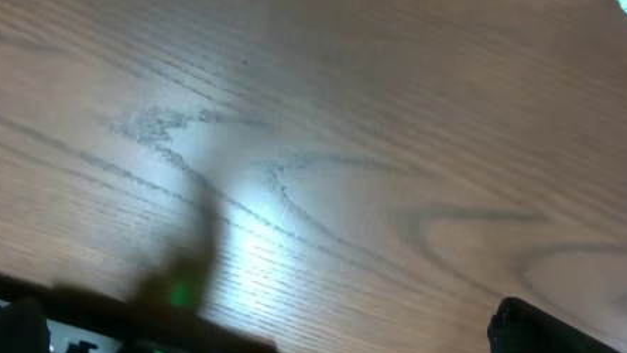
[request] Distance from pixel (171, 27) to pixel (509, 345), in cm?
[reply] 26.8
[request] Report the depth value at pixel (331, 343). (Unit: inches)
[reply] 16.0
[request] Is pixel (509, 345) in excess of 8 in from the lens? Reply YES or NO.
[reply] NO.
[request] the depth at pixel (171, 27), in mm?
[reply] 287
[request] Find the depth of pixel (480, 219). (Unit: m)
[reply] 0.361
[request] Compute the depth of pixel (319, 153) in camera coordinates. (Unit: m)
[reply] 0.330
